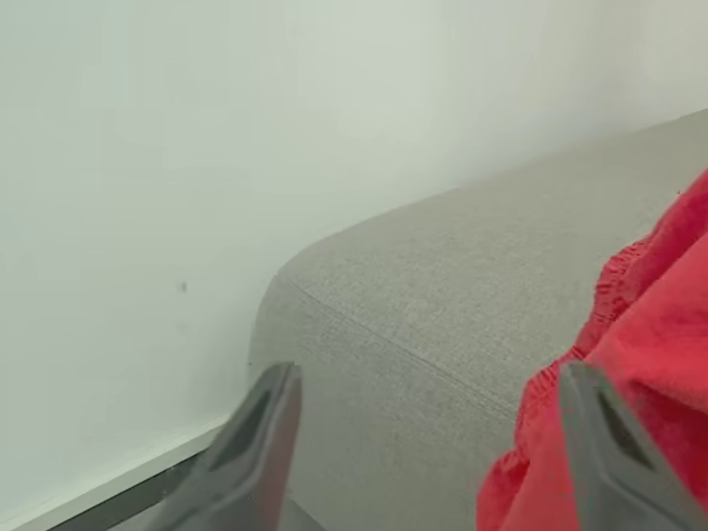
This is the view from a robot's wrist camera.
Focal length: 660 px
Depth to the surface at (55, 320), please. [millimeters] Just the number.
627
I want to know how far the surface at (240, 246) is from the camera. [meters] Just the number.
0.742
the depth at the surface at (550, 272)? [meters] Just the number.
0.532
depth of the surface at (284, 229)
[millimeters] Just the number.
776
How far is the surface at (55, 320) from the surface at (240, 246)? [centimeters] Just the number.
20.4
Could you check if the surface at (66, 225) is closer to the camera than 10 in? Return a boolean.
False
